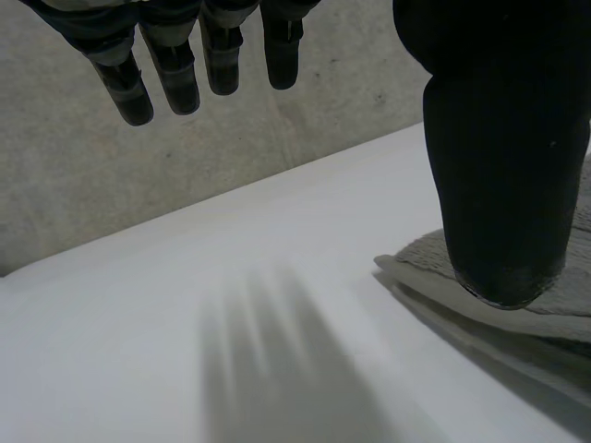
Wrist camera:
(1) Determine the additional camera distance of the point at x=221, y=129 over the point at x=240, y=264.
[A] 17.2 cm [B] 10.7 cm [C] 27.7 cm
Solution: C
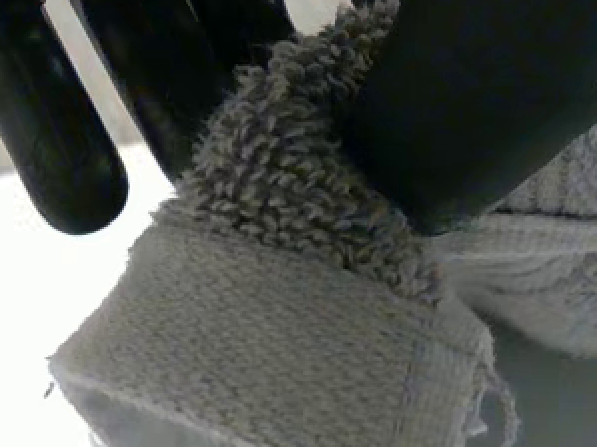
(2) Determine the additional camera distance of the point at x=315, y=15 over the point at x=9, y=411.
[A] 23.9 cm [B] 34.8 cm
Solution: B
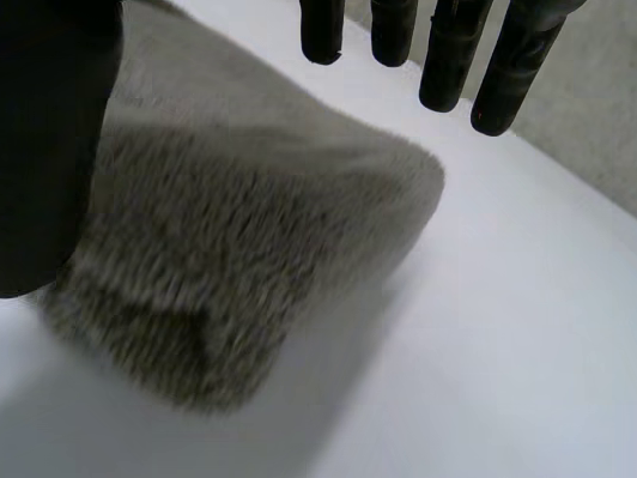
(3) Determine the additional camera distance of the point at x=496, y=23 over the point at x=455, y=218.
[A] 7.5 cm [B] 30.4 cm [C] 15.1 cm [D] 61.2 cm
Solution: B
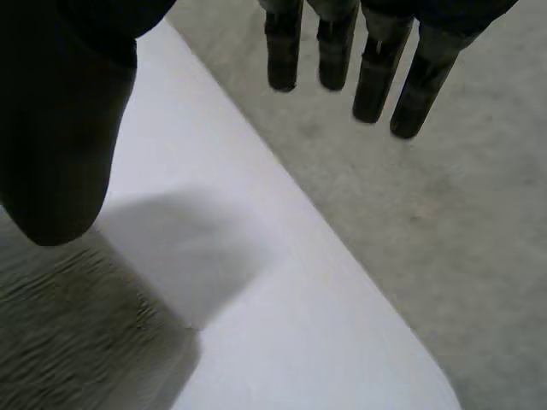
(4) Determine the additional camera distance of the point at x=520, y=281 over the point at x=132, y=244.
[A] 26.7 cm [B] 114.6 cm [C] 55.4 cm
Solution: A
